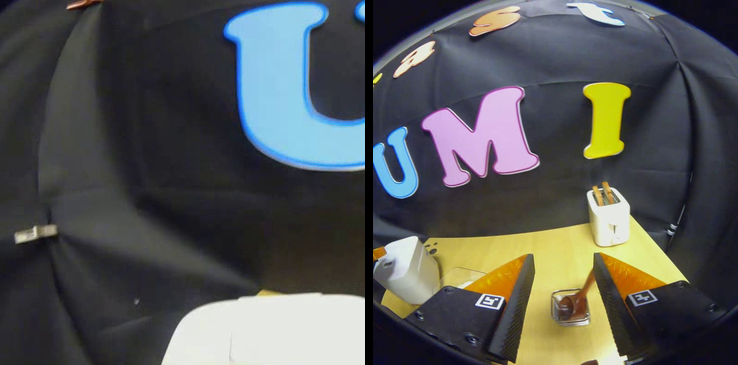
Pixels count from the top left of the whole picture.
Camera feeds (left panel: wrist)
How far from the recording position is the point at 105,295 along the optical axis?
0.683 meters

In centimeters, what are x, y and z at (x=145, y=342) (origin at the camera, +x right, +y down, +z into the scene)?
(-14.5, 45.3, 68.8)

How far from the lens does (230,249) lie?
598 millimetres

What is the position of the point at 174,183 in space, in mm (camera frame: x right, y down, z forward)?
(-18, 3, 615)

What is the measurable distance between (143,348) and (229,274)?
1.139 ft

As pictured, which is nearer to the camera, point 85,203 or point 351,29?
point 351,29

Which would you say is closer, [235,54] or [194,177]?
[235,54]

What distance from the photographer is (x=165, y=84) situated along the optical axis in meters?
0.557

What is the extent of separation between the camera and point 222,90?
0.478m

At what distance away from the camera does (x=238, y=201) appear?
53.0 centimetres

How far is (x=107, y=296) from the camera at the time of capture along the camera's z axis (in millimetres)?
684

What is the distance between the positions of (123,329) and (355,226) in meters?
0.633

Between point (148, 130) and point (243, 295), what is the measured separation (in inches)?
18.72

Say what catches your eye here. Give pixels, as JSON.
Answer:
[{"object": "white rice cooker", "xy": [305, 347]}]

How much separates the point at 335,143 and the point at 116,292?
618 mm

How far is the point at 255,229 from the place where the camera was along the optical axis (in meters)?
0.534

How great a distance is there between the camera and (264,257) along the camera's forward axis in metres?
0.548

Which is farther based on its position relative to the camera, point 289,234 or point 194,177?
point 194,177
